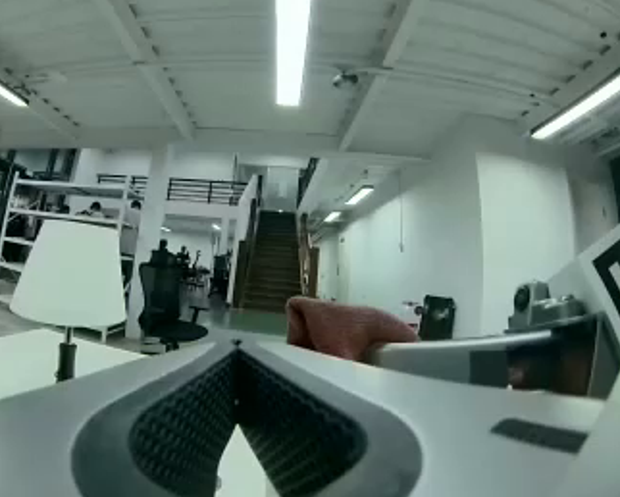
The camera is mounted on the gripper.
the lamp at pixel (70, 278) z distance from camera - 36 cm.
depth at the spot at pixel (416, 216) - 404 cm.
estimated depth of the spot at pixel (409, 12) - 150 cm.
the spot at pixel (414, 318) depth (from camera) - 367 cm.
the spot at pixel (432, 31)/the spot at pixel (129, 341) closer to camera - The spot at pixel (432, 31).
